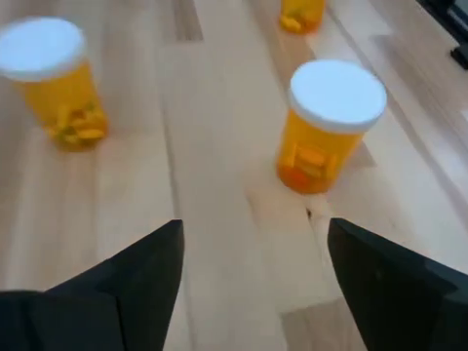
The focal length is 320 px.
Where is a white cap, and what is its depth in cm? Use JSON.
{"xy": [337, 94], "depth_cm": 14.9}
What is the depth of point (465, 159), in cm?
21.7
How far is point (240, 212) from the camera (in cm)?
18.8
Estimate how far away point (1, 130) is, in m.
0.213
